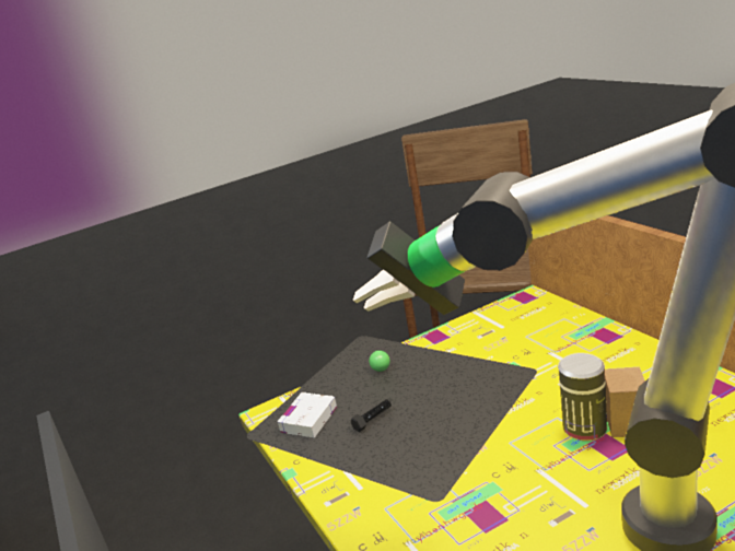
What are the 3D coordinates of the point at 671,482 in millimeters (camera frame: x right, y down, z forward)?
(357, 245, 854)

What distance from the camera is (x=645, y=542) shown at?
0.885 m

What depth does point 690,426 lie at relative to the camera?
80.0cm

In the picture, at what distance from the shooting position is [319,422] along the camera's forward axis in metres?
1.235

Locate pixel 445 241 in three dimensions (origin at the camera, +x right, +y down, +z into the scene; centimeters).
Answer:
(9.0, -4.0, 82.0)

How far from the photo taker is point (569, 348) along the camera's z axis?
1343mm

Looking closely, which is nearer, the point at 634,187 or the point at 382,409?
the point at 634,187

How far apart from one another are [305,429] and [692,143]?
783mm

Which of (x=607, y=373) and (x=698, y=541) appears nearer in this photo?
(x=698, y=541)

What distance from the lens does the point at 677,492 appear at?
2.820 ft

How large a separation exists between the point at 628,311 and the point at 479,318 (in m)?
0.292

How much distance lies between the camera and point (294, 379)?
274.4 centimetres

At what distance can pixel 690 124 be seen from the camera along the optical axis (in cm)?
68.6

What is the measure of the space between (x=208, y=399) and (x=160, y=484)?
47.9 centimetres

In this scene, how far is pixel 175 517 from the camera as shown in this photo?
2.135 metres

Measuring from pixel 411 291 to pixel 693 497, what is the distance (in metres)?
0.419

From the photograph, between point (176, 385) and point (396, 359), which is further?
point (176, 385)
